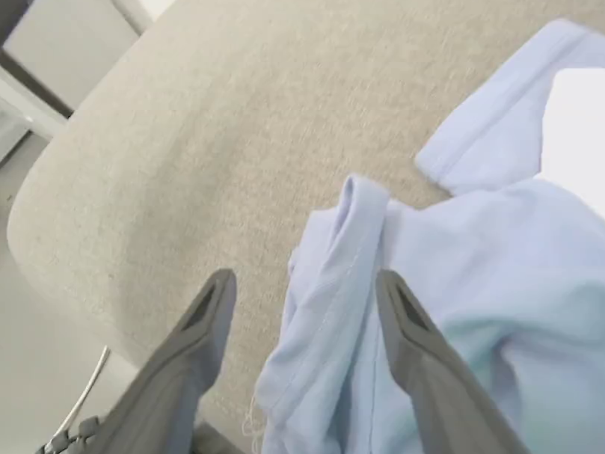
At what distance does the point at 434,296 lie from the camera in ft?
0.49

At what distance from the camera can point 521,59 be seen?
21.8 cm

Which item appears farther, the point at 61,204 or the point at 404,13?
the point at 61,204

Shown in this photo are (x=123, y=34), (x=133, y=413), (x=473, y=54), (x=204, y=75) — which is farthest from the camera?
(x=123, y=34)

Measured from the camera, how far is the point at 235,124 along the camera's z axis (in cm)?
29.2

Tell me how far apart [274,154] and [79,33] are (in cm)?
94.3

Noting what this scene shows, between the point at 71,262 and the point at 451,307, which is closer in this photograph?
the point at 451,307

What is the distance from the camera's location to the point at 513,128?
19.5 centimetres

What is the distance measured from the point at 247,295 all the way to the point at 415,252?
0.10 meters

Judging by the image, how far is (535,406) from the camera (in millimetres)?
125

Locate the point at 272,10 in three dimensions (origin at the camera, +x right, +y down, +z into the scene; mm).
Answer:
(-31, -222, 382)

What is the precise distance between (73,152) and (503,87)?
1.323 ft

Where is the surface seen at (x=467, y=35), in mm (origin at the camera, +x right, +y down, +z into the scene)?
(112, -130, 249)

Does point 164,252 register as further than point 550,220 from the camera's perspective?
Yes

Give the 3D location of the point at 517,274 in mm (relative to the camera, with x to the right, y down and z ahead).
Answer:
(81, 18, 137)

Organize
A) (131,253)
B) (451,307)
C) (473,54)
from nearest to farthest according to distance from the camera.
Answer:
(451,307)
(473,54)
(131,253)

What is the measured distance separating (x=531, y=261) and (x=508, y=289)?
17 millimetres

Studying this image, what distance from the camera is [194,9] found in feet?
1.60

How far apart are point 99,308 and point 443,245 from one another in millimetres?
248

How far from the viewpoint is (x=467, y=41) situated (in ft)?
0.81

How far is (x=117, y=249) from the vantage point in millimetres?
292

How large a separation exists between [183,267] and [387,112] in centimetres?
16.9

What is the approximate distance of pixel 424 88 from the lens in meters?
0.23
